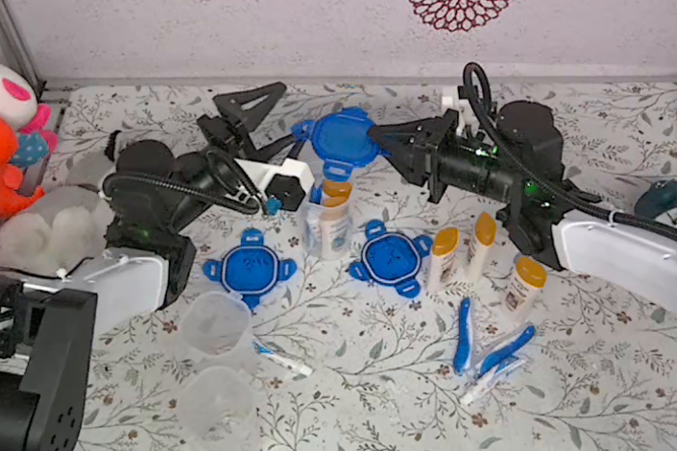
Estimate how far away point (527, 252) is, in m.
0.72
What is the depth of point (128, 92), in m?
1.23
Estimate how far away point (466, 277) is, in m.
1.00
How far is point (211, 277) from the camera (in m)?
0.99
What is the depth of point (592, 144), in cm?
115.8
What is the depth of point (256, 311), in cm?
97.1
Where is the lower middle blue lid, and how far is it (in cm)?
(394, 259), 102.0 cm
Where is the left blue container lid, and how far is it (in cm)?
(253, 270), 101.2 cm
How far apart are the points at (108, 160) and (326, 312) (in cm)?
37.2
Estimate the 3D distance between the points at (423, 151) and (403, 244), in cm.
28.8
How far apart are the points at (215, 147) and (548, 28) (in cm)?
68.7
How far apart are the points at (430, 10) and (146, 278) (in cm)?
70.0
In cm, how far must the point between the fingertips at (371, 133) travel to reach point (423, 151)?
9.9
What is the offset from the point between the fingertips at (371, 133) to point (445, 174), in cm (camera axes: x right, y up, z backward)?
8.0, -4.6, 6.2
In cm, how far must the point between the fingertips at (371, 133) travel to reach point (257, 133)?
15.3
